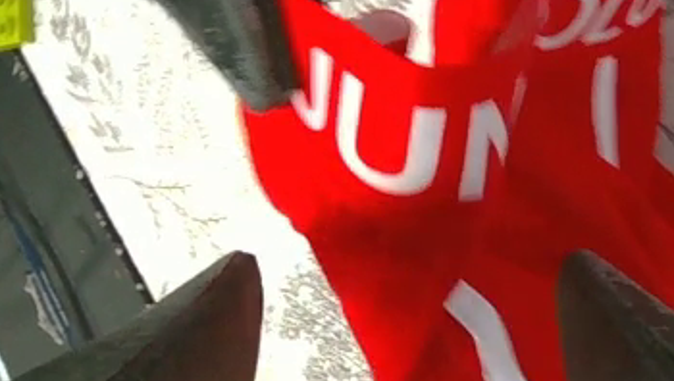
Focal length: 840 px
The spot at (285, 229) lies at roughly 37.5 cm from the camera.
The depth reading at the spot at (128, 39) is 43.0 cm.
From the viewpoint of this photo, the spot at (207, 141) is 40.1 cm away.
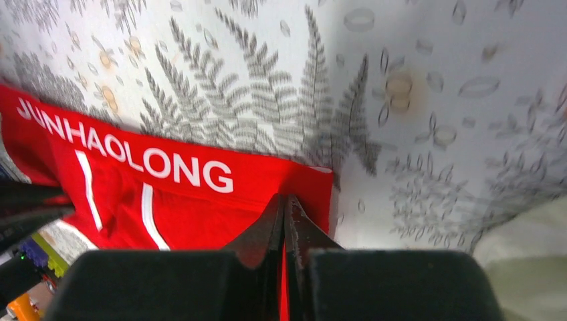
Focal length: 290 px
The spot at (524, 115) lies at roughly 9.0 cm from the camera.
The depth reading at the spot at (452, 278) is 3.2 cm.
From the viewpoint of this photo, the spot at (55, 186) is 28.9 cm away.
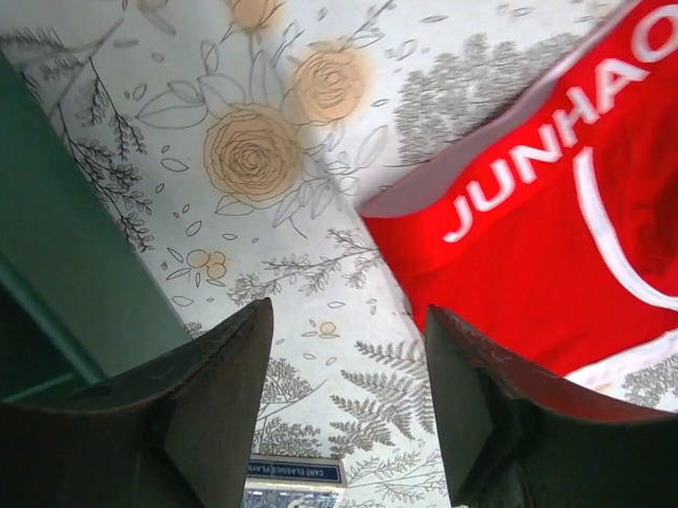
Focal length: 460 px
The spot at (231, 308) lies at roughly 21.5 cm from the camera.
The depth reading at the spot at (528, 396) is 7.3 cm.
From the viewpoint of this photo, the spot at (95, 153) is 17.5 cm away.
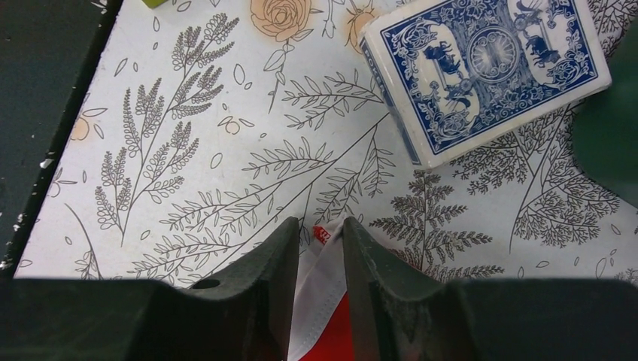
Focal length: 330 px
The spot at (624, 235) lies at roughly 16.6 cm from the camera.
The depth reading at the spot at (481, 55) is 13.2 cm.
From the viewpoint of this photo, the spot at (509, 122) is 13.6 cm away.
